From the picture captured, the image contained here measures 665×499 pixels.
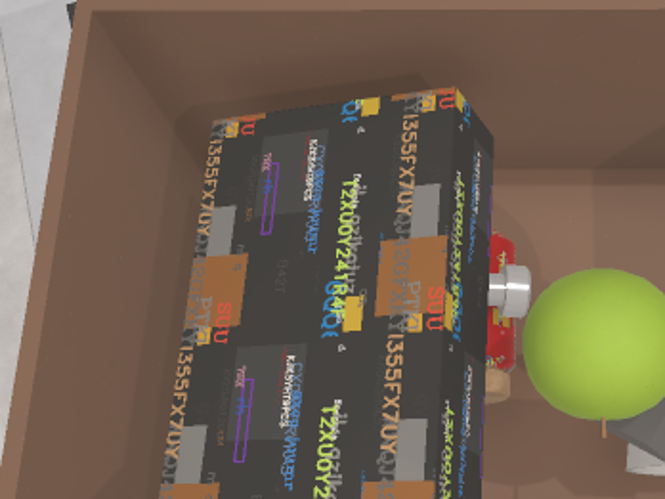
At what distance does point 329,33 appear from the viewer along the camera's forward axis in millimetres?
559

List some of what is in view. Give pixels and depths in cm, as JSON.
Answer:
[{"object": "box", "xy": [337, 325], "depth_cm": 53.2}]

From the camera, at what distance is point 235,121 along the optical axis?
0.607m

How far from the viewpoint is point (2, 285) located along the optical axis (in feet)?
5.801

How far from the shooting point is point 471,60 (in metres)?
0.575

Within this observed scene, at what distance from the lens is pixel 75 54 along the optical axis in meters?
0.552

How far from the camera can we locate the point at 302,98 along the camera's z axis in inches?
25.18

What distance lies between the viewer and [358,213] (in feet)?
1.801

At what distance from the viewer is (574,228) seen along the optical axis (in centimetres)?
70.3
